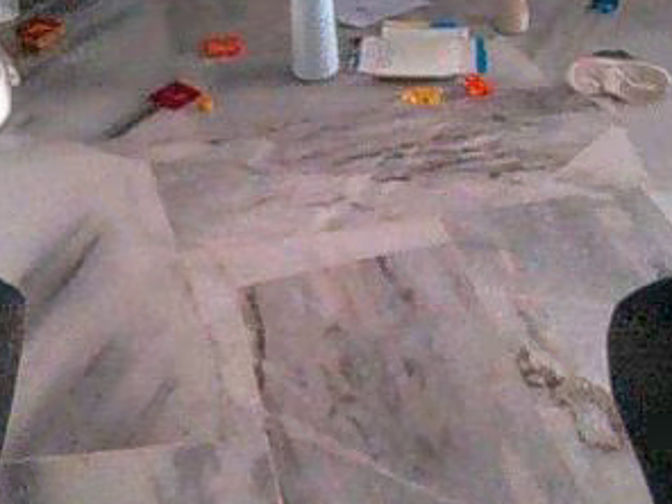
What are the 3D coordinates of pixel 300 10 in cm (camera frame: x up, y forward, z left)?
(39.6, 152.9, 6.0)

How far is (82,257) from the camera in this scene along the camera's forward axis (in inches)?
48.84

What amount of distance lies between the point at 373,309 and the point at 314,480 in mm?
265

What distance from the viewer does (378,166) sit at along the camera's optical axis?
140.7cm

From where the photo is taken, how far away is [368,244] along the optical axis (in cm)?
126.1

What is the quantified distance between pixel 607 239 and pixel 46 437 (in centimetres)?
76.5

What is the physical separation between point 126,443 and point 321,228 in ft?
1.418

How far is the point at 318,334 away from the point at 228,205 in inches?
11.67

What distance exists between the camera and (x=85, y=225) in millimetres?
1295

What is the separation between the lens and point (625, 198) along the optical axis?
1346 millimetres

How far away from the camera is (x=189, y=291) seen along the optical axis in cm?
118.6

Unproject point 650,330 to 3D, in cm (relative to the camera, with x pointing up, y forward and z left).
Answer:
(-0.8, 10.2, -3.3)

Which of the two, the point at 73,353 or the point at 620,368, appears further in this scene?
the point at 73,353

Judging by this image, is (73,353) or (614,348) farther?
(73,353)

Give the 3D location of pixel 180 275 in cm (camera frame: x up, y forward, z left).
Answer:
(-3.3, 121.0, 20.6)

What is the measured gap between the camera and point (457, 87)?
1587mm

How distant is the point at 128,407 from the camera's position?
1.035 metres

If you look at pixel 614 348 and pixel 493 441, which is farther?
pixel 493 441

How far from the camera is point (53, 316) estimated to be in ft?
3.780

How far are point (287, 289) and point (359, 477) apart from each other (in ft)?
0.994

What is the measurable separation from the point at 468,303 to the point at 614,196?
32.2 centimetres
